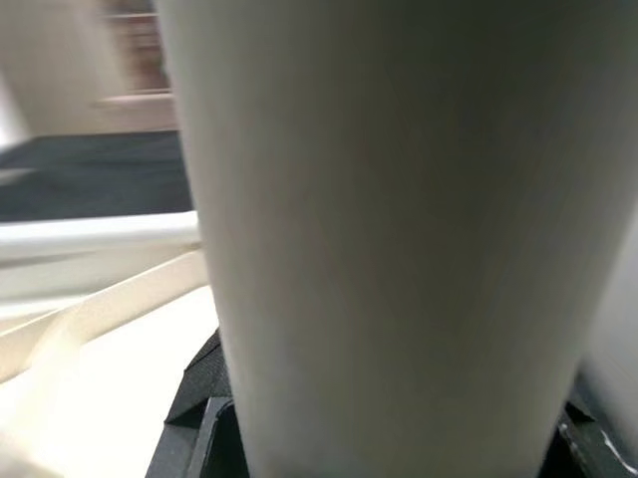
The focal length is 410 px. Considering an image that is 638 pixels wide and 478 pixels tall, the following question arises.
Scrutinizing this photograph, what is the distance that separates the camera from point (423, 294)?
4.4 cm

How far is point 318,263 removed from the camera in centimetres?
4.5

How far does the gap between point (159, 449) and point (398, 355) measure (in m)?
0.04

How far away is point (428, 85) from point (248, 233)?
25 millimetres

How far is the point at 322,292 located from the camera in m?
0.05

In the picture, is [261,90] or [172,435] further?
[172,435]

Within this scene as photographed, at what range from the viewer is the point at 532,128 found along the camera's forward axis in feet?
0.13

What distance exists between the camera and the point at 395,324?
0.05m

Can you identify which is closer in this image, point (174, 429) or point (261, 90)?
point (261, 90)

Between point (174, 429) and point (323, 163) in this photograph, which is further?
point (174, 429)

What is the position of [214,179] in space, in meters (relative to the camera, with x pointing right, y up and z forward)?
(-0.012, 0.006, 0.047)

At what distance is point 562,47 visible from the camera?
0.120 feet

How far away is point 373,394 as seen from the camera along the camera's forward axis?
5.2 cm

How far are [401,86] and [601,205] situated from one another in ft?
0.09

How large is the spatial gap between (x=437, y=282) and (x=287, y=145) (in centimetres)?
2.1

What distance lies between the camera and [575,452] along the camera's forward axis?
0.199 ft

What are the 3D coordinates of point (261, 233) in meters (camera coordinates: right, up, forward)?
(-0.007, 0.000, 0.046)

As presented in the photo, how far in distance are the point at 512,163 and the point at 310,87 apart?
0.02 metres

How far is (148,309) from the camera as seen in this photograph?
32.1 cm

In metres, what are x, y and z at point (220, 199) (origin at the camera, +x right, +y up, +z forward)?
(-0.012, 0.004, 0.048)
